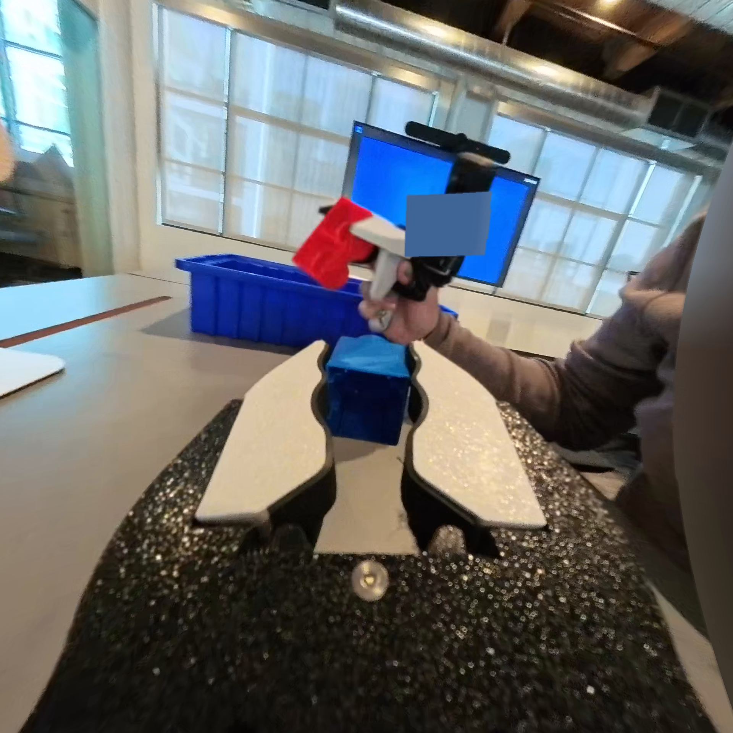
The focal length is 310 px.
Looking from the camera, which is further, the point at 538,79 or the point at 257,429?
the point at 538,79

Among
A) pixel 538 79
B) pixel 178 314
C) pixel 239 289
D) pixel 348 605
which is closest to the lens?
pixel 348 605

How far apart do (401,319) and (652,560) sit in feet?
0.907

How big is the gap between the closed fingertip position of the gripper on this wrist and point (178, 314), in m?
0.499

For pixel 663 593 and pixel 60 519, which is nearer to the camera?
pixel 60 519

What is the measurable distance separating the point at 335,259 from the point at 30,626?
243 millimetres

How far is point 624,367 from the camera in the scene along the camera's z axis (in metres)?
0.349

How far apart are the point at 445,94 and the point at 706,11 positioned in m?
2.201

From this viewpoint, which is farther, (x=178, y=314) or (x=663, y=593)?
(x=178, y=314)

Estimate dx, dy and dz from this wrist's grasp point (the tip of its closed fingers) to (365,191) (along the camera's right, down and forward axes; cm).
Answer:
(-1.2, -147.2, 245.2)

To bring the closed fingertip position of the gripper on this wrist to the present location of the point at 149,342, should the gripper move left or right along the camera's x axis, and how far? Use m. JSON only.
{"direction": "left", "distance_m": 0.275}

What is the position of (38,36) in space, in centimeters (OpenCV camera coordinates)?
(-320.4, -322.6, 300.6)

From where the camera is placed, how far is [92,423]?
9.06 inches

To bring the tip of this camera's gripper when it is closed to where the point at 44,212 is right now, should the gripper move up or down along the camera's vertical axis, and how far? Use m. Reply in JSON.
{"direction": "up", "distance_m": 1.488}

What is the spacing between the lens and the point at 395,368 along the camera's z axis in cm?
11.7

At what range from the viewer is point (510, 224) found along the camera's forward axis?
2.828m

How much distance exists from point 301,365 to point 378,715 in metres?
0.087

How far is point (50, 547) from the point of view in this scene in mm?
145

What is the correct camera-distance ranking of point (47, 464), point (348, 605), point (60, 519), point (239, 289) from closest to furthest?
point (348, 605) → point (60, 519) → point (47, 464) → point (239, 289)

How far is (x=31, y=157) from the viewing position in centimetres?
285.5

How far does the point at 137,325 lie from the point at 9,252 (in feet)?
13.726

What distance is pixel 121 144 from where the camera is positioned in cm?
321.2

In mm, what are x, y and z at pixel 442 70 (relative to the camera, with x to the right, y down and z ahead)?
(735, -2858, 2969)

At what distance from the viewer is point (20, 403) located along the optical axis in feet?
0.765

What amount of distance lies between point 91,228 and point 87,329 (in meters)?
4.123

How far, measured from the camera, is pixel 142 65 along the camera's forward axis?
316.1cm

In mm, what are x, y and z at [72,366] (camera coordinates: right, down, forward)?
(-284, 0, 297)
